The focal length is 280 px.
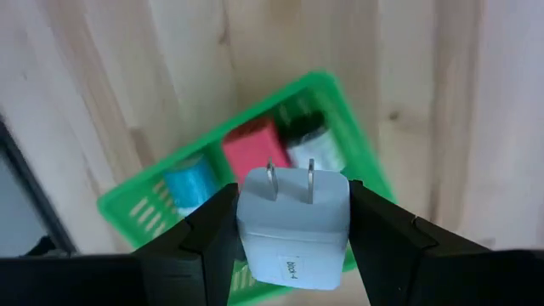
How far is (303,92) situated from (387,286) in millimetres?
122

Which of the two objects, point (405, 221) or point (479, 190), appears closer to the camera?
point (405, 221)

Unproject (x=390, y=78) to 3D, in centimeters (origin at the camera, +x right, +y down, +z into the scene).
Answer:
(7.4, -4.4, 17.1)

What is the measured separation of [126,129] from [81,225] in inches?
4.52

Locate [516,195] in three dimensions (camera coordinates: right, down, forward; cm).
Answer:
(17.5, 3.2, 19.4)

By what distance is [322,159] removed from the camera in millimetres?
161

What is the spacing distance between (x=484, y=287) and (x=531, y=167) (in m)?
0.201

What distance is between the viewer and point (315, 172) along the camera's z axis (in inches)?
3.97

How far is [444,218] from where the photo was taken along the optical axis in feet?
0.681

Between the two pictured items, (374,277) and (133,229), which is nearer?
(374,277)

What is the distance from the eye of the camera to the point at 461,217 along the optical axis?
20.6 cm

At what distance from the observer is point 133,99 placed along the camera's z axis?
0.193 m

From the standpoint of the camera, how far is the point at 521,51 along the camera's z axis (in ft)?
0.517

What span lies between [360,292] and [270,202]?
0.205 m

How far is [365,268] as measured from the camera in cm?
8.5

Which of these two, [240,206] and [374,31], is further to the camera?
[374,31]

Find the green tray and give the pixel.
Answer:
(342,126)

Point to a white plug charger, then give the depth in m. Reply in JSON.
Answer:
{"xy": [292, 234], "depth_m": 0.086}

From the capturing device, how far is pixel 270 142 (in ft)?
0.515
